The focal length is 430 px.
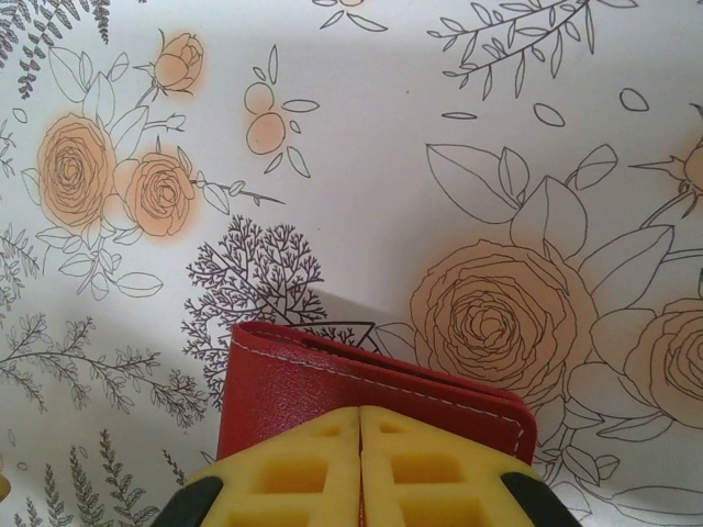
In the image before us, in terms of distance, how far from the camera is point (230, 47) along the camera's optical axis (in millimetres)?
121

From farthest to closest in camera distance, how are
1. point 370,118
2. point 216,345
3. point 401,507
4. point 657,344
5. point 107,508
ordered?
1. point 107,508
2. point 216,345
3. point 370,118
4. point 657,344
5. point 401,507

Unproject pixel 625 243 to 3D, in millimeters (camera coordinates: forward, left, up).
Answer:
(87, -55, 4)

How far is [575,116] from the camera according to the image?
8.9 centimetres

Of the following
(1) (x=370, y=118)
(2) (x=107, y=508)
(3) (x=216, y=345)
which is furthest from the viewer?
(2) (x=107, y=508)

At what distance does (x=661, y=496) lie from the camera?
0.286 ft

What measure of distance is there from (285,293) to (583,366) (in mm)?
75

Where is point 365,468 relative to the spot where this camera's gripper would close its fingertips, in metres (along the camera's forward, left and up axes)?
(-0.027, 0.000, 0.004)

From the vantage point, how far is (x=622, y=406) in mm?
89

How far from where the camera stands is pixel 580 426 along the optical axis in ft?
0.302

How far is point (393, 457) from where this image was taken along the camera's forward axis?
69 mm

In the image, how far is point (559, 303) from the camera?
0.092 m

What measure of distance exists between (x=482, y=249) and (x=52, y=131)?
0.155m

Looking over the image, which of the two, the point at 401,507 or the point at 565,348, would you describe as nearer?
the point at 401,507

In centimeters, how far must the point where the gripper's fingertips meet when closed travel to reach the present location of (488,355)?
3.3

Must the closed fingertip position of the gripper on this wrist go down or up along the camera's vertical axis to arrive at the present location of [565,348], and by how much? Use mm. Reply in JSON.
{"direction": "up", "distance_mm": 17}

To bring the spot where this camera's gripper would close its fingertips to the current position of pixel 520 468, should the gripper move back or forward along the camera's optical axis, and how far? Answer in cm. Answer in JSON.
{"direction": "back", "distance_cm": 2.9}

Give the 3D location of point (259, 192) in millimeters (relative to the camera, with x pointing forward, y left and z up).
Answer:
(120, 27, 20)

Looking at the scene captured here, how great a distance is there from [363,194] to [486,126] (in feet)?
0.108

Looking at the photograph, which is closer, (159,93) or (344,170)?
(344,170)

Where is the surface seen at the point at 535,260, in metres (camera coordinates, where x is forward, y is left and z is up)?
(0.094, -0.040, 0.001)

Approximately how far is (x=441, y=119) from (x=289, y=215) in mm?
46

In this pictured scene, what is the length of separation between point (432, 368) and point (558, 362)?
0.028 meters

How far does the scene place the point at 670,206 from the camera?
0.275 feet

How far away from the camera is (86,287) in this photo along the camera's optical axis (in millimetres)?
150

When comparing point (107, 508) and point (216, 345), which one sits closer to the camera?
point (216, 345)
